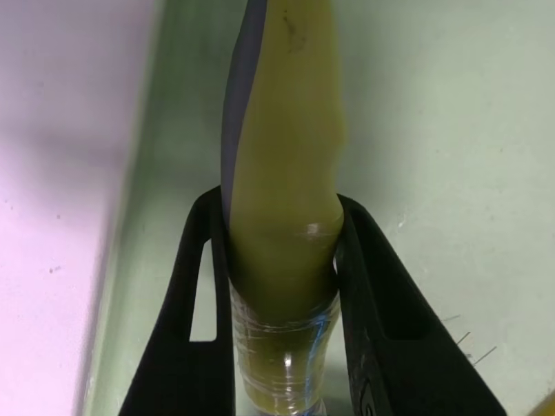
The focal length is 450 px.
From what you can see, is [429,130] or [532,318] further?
[532,318]

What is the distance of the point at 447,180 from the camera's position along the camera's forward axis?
0.137 metres

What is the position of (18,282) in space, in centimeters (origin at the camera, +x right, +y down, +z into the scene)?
(-9.1, 2.6, 14.8)

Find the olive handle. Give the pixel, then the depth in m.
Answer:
(285, 175), 0.129 m

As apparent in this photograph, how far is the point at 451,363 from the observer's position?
10.1 centimetres

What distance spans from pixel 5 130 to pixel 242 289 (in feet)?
0.293

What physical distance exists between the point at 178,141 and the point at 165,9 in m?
0.036

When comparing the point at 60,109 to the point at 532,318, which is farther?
the point at 532,318

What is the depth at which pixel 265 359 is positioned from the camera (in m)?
0.157

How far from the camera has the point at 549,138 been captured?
0.133 m

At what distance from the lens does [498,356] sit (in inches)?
6.30

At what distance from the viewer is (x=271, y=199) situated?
5.20 inches

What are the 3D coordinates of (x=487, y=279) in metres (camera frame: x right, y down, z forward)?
(0.068, 0.023, 0.149)

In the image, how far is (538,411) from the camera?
0.169 m

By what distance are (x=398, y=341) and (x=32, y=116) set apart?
0.120 meters

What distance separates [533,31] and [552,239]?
2.48 inches

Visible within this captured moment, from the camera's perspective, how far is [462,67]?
0.413ft
